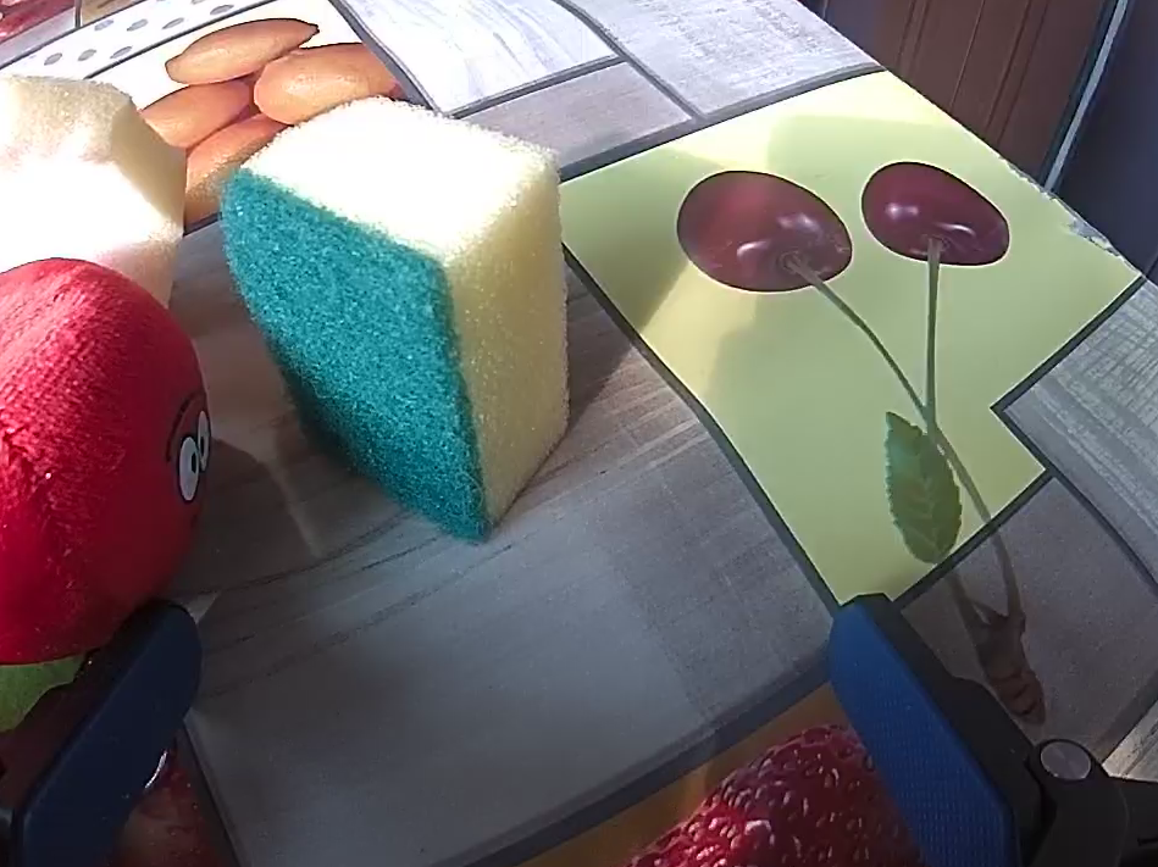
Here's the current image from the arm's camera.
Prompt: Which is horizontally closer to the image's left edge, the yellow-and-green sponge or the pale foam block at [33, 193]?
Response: The pale foam block.

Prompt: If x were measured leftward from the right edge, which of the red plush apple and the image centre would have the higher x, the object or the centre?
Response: The object.

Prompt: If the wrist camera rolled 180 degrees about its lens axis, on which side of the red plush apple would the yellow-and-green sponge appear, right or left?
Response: Left.

